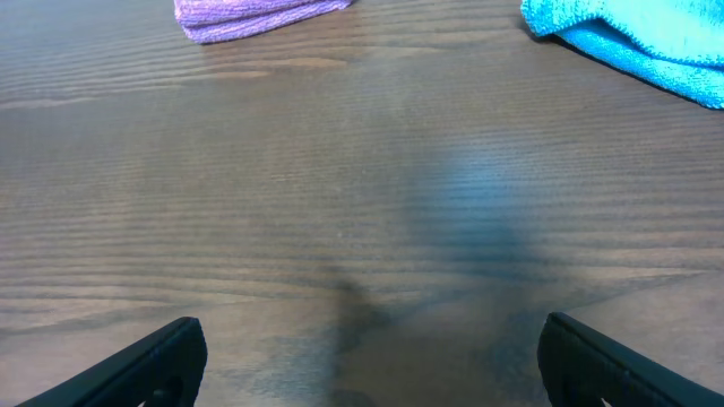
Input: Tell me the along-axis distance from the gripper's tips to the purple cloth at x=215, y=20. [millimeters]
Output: About 265mm.
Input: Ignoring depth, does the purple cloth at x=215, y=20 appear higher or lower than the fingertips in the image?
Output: Higher.
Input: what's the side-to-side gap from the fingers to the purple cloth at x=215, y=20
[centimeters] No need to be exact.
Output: 12cm to the left.
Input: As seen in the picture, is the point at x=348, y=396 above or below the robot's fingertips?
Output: Below.
